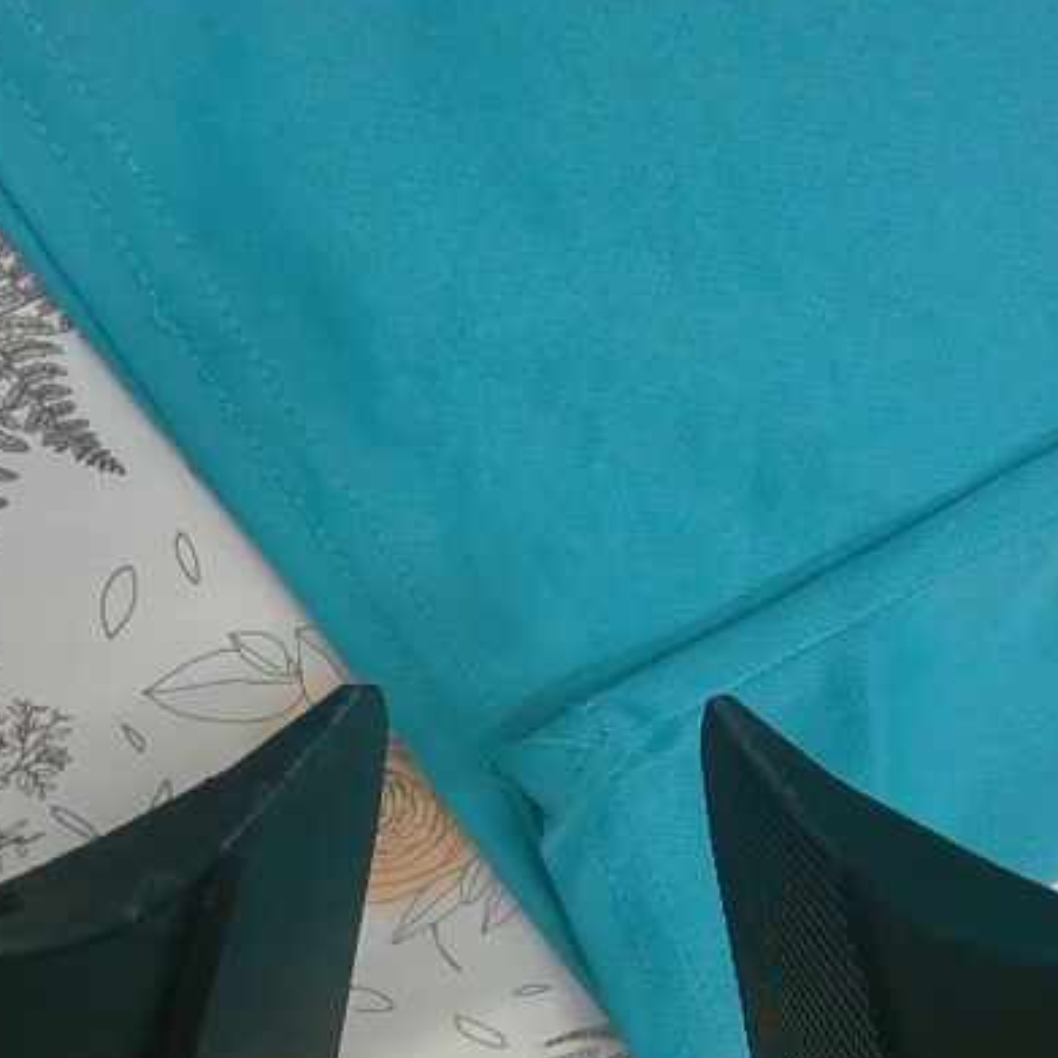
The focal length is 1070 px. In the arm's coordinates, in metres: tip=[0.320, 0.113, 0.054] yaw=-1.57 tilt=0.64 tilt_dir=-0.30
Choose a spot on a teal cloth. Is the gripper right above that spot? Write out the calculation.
Teal cloth: pixel (886, 334)
Where the gripper would land: (490, 631)
Error right in the picture ≈ 0.071 m
Error up in the picture ≈ 0.050 m
Picture right, in the arm's axes = (cos(yaw), sin(yaw)) = (cos(-1.57), sin(-1.57)) = (0.001, -1.000)
Picture up, in the arm's axes = (-sin(yaw), cos(yaw)) = (1.000, 0.001)
Move = error right * picture right + error up * picture up = 0.071 * (0.001, -1.000) + 0.050 * (1.000, 0.001) = (0.050, -0.071) m
Target = tip + move = (0.320, 0.113) + (0.050, -0.071) = (0.370, 0.042) m
Length of the move = sqrt(0.050^2 + (-0.071)^2) = 0.087 m
Lined up (within 0.02 m)? 0.087 >= 0.02, so no
